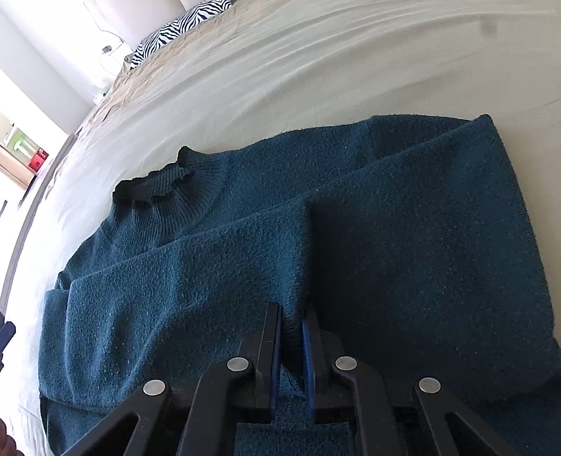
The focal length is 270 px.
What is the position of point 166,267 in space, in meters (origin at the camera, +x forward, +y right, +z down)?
(0.162, -0.073, 0.024)

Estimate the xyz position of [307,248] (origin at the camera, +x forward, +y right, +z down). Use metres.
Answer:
(0.123, 0.012, 0.009)

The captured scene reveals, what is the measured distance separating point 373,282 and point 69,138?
2.105m

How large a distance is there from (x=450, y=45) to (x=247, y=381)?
0.313 meters

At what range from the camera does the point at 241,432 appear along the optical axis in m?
0.100

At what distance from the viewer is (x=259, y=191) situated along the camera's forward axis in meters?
0.177

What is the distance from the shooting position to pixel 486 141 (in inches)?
4.39

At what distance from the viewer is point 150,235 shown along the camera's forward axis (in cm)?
21.3

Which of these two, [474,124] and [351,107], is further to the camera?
[351,107]

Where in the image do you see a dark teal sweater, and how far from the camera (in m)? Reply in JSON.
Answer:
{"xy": [407, 244], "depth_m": 0.111}

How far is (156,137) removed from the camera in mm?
333

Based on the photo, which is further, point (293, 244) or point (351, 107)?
point (351, 107)

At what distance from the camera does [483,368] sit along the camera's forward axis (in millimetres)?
70

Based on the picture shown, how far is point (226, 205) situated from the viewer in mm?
189

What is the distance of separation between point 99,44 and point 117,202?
6.288 ft

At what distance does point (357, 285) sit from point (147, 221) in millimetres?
190

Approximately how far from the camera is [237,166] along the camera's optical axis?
7.87 inches

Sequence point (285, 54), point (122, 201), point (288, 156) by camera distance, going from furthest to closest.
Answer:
point (285, 54) → point (122, 201) → point (288, 156)
